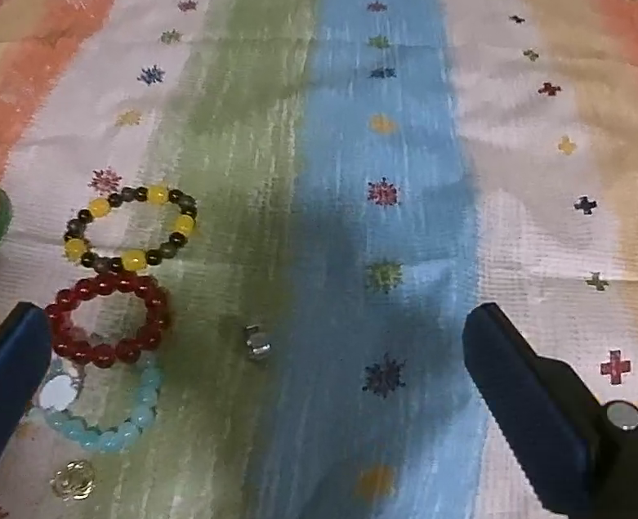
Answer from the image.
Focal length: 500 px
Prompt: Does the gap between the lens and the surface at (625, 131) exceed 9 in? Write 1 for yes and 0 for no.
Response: 1

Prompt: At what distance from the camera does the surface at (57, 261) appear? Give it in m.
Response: 0.288 m from the camera.

